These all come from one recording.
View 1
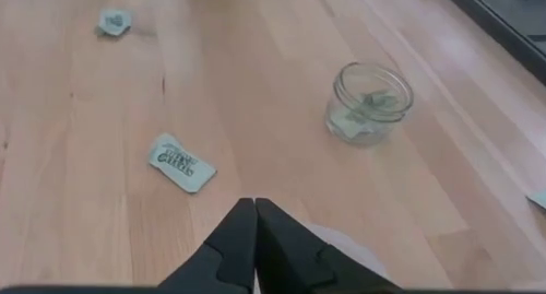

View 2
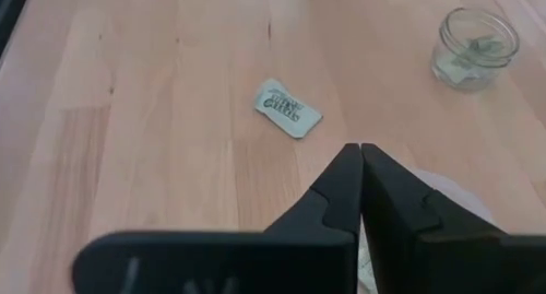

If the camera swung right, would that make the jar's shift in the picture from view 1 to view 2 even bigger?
no
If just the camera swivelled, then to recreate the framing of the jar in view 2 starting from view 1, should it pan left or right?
left
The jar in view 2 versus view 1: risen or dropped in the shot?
risen
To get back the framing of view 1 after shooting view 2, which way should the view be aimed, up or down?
up
